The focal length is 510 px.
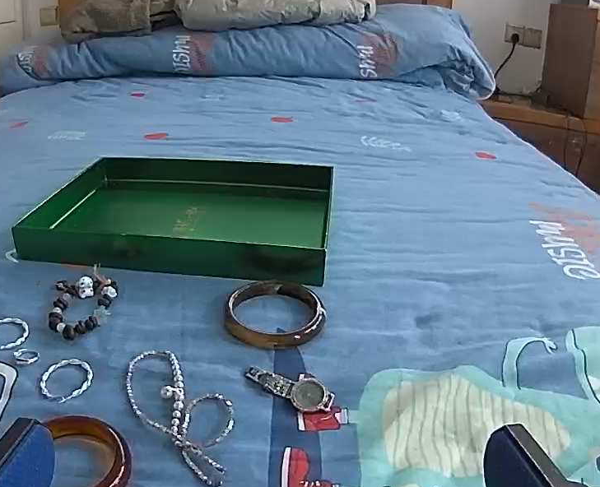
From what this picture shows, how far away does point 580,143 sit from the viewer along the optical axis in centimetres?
163.9

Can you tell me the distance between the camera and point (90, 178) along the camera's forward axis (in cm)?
59.1

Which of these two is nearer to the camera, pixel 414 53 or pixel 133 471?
pixel 133 471

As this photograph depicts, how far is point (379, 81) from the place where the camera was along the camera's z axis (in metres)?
1.467

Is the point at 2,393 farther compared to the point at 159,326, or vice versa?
the point at 159,326

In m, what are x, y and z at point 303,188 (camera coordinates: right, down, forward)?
(0.004, -0.066, 0.610)

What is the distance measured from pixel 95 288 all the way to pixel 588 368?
405mm

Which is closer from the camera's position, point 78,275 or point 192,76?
point 78,275

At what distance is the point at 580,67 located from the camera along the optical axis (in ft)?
5.287

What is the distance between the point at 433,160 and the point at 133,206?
0.471m

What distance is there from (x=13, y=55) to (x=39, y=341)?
4.663 ft

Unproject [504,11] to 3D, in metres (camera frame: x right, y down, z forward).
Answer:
(0.847, -0.961, 1.822)

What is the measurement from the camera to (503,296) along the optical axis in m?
0.424

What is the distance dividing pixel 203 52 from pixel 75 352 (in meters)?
1.241

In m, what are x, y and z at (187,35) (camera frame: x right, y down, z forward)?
(-0.327, -0.625, 1.401)

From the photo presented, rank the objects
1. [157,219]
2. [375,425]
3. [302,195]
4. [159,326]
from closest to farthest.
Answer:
1. [375,425]
2. [159,326]
3. [157,219]
4. [302,195]

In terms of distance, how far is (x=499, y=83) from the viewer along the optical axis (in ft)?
6.432

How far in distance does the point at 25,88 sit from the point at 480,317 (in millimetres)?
1516

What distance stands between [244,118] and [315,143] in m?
0.215

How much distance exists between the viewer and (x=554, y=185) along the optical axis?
0.734 meters

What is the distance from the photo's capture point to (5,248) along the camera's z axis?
46.5 centimetres

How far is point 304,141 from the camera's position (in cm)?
82.9

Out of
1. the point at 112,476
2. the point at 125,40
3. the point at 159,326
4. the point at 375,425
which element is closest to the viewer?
the point at 112,476
